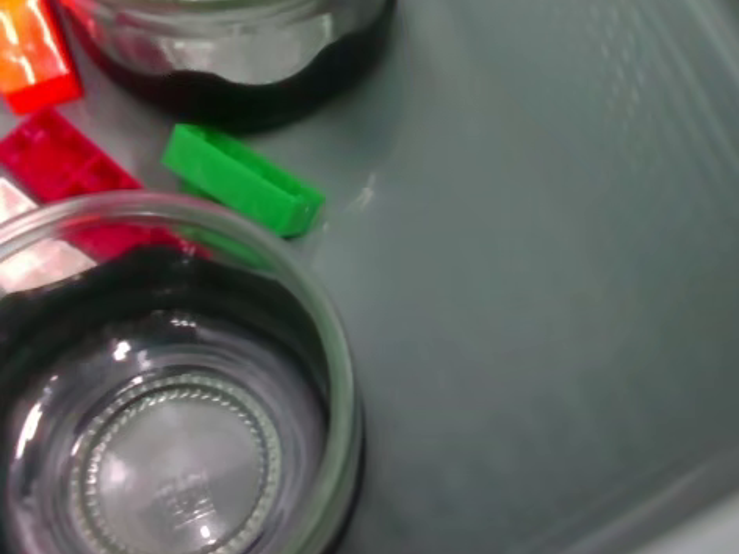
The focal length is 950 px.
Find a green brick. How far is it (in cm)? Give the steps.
Location: (245, 180)
Edges: (167, 142), (317, 218)
Apparent size = √((317 - 167)² + (218 - 142)²) = 168 px
Real size ≈ 3.5 cm
Depth = focal length × real size / apparent size = 950 × 3.5 / 168 = 19.8 cm
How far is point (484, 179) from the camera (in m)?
0.223
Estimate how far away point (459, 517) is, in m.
0.192
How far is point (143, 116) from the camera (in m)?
0.219
